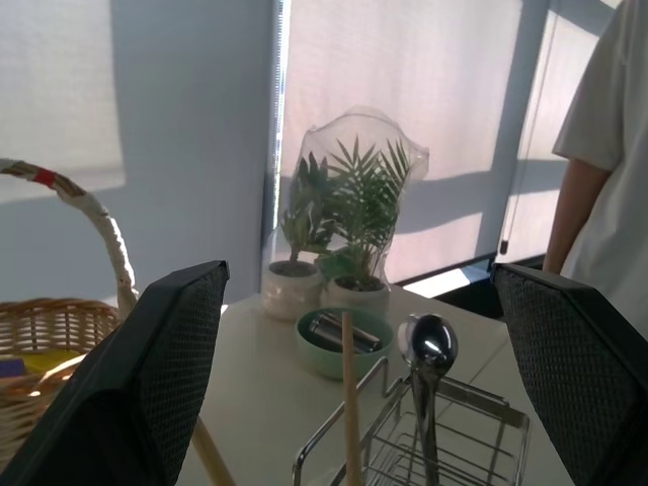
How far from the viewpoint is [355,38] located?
3.057 feet

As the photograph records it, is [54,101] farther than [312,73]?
No

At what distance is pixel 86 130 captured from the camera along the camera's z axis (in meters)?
0.624

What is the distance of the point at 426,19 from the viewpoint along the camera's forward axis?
3.452 ft

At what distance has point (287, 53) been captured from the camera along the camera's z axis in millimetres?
834

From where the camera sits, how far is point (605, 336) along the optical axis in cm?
6.5

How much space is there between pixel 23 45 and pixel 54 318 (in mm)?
389

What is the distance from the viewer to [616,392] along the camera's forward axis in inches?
2.44

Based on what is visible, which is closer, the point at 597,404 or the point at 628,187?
the point at 597,404

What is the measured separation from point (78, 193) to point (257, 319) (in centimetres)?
38.1

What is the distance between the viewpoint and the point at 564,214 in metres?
0.742

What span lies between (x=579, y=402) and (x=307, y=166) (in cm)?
53.7

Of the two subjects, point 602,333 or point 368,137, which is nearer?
point 602,333

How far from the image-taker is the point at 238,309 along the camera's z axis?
0.675m

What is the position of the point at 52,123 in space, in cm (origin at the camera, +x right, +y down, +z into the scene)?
(-40.2, -18.3, 59.0)

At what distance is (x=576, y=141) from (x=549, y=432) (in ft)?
2.488

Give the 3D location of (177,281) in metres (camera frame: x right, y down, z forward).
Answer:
(-0.029, 0.007, 0.079)
